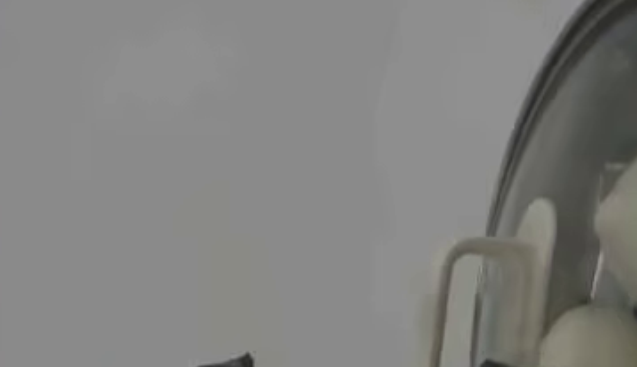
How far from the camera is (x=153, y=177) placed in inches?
23.75

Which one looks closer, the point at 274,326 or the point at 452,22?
the point at 274,326

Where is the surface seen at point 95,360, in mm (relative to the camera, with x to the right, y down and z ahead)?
(-222, 176, 581)

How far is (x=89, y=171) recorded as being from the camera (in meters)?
0.60

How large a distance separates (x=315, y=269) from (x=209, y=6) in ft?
0.95

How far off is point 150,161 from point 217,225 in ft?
0.31

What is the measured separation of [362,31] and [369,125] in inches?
3.92

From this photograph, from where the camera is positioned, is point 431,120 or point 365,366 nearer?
point 365,366

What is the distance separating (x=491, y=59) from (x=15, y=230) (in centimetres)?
51.6

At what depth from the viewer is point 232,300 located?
0.58m

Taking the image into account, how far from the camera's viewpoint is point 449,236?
589 millimetres

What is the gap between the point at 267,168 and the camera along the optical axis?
0.60m

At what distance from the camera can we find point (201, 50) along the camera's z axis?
0.62m

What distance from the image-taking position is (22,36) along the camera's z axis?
0.62 meters

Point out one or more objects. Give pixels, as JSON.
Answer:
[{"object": "handle", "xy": [454, 312]}]

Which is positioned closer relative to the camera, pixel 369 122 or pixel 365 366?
pixel 365 366

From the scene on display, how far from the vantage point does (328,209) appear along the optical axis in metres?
0.59

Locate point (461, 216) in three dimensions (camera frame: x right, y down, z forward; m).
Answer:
(0.146, 0.034, 0.590)
